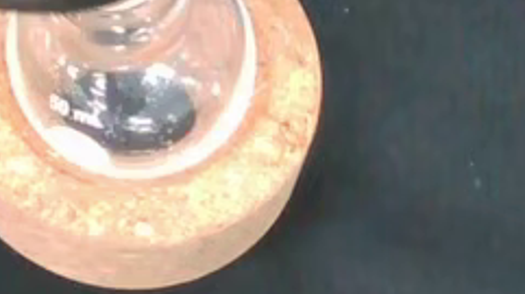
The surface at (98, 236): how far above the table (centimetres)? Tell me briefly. It's 2.7 cm up.
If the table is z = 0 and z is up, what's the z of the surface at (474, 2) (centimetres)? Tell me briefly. It's 0.0 cm up.
